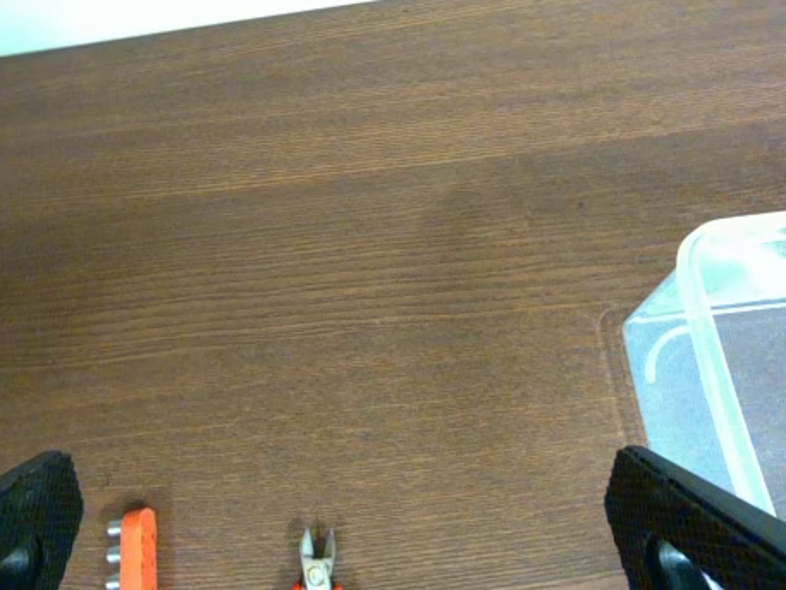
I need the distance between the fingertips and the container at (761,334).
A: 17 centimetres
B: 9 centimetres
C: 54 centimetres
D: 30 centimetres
D
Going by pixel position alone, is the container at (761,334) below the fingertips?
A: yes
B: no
B
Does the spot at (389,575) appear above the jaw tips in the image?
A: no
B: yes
A
